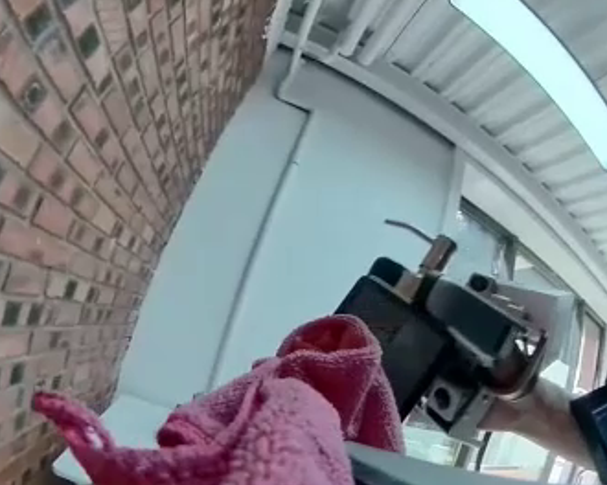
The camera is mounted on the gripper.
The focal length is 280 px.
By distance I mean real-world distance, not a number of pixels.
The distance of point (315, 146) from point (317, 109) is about 0.24 meters.
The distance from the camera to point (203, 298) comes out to 1.14 meters.
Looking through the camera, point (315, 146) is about 1.48 meters away.
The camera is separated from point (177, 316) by 1.09 meters.
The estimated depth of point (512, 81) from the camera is 1.37 meters.
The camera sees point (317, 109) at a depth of 1.53 meters.
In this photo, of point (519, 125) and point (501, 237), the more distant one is point (501, 237).
